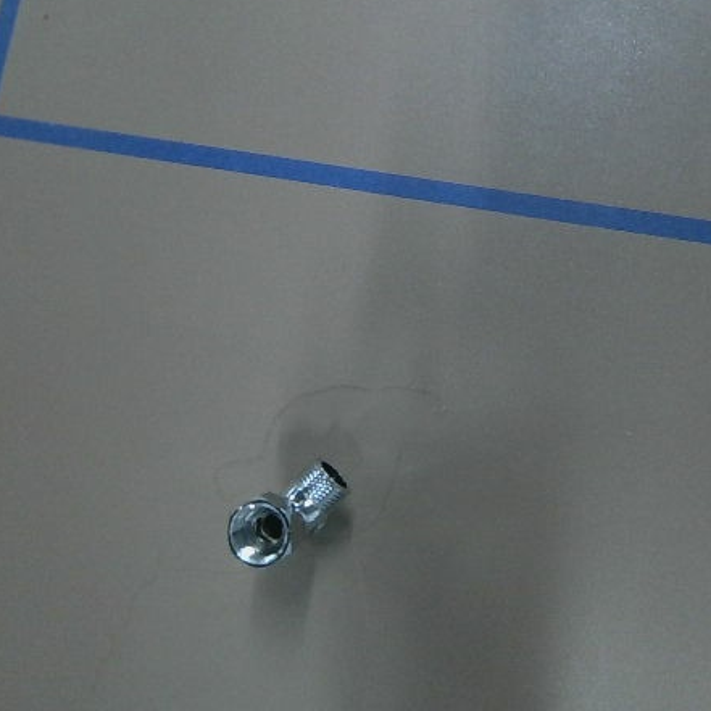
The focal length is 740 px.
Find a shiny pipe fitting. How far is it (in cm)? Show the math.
Pixel: (260, 524)
Endpoints: (230, 549), (346, 485)
Apparent span = √((346 − 230)² + (549 − 485)²) = 132 px
True span ≈ 4.9 cm
Distance from the camera = focal length × true span ÷ apparent span = 740 × 4.9 ÷ 132 = 27.5 cm
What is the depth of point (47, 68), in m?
0.36
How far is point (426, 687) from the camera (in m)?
0.32
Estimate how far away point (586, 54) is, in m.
0.34
